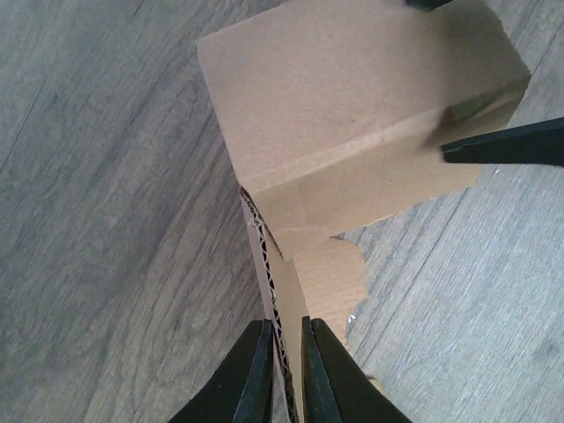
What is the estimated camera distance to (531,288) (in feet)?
0.71

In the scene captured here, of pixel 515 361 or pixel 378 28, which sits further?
pixel 515 361

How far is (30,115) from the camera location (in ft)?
0.84

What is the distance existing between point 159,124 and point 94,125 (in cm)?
5.0

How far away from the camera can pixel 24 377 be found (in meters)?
0.25

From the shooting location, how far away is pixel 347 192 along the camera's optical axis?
0.13m

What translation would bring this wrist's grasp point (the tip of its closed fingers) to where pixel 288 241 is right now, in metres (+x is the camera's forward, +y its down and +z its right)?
(0.055, -0.023, 0.001)

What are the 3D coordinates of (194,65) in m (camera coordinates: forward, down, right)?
(0.245, -0.106, -0.065)

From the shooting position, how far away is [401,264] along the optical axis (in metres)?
0.22

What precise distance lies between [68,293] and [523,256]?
1.018 ft

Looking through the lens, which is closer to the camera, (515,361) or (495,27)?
(495,27)

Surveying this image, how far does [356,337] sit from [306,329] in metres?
0.16

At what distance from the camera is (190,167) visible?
0.792 ft

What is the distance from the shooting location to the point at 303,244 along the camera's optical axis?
159 mm

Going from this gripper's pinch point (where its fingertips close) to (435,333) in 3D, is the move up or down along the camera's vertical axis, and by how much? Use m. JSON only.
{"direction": "down", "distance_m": 0.041}

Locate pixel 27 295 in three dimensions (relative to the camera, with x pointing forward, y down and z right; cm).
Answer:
(24.9, 5.9, -18.8)

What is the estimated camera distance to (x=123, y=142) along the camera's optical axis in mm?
248

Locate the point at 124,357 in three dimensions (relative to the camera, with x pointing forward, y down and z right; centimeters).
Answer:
(23.9, 10.0, -11.2)

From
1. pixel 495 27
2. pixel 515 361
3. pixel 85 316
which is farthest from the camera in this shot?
pixel 85 316

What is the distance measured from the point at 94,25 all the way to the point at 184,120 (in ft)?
0.34

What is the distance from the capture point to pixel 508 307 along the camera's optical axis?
216mm

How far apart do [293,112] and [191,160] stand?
144 mm

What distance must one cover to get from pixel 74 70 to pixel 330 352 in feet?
0.93

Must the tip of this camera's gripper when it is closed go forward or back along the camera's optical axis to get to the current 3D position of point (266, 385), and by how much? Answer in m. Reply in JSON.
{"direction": "back", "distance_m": 0.019}

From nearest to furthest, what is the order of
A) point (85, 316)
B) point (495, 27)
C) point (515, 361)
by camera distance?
point (495, 27), point (515, 361), point (85, 316)

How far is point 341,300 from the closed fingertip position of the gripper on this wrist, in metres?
0.14

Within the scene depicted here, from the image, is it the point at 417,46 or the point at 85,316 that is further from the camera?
the point at 85,316
